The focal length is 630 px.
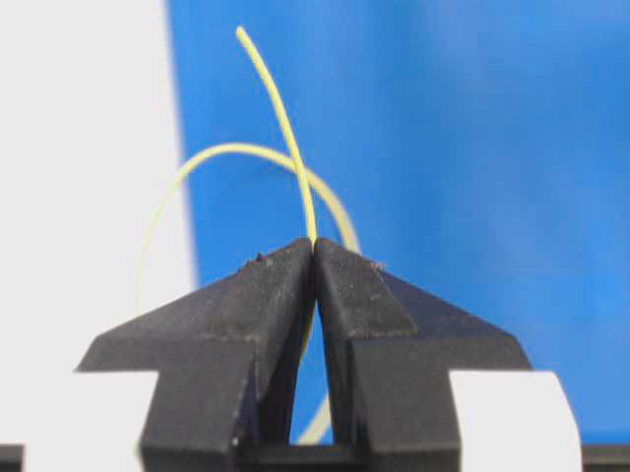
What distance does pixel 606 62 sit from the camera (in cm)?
26.6

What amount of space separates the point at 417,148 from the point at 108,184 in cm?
12.4

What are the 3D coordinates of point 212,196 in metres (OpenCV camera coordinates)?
(-0.037, -0.014, 0.249)

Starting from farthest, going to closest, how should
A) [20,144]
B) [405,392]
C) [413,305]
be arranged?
1. [20,144]
2. [413,305]
3. [405,392]

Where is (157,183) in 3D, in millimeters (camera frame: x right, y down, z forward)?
(-57, -19, 244)

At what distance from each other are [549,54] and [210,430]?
248 mm

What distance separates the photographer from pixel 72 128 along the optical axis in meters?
0.241

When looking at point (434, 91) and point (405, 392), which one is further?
point (434, 91)

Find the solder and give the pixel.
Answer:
[284, 119]

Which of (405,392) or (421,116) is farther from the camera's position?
(421,116)

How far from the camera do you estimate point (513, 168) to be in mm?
259

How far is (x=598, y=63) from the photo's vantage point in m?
0.266

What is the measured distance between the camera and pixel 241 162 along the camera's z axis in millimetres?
252

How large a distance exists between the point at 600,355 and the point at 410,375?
0.220m

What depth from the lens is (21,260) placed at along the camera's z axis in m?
0.234

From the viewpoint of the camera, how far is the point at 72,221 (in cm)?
23.8

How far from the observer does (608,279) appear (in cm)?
26.1

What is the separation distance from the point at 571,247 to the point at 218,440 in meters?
0.232
